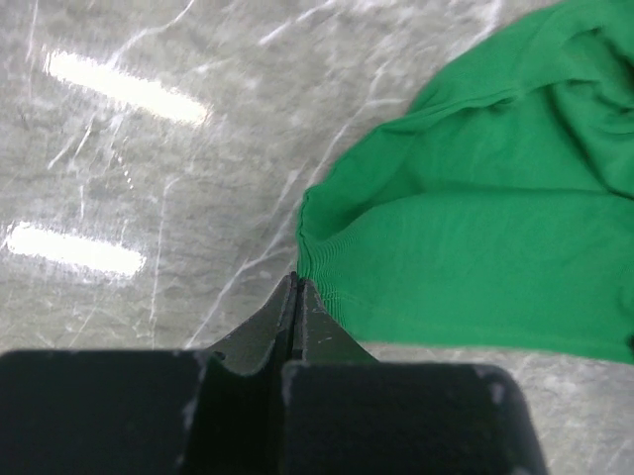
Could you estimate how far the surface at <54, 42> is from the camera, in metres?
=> 0.216 m
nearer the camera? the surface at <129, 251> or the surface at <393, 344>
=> the surface at <129, 251>
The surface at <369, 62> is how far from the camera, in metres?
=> 0.272 m
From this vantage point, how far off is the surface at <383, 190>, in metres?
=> 0.281 m
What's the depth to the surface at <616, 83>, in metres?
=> 0.301 m
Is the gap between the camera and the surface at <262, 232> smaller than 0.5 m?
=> yep
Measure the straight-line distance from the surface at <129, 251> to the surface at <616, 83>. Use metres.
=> 0.384 m
